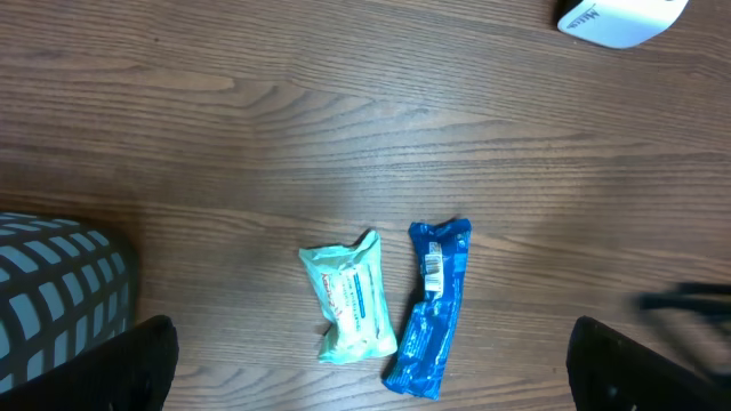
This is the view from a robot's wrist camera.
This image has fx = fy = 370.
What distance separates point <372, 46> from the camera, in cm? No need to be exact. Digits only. 36
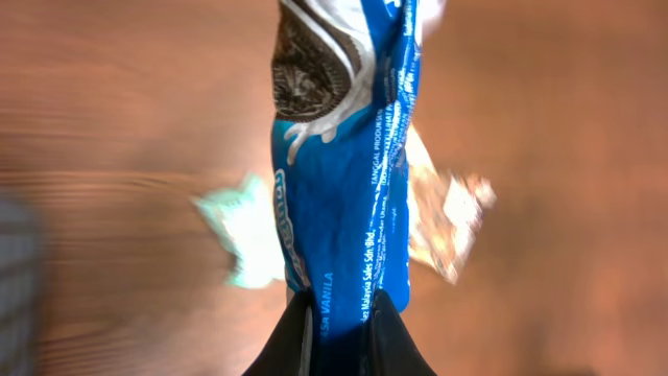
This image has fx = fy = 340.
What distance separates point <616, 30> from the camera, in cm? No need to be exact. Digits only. 69
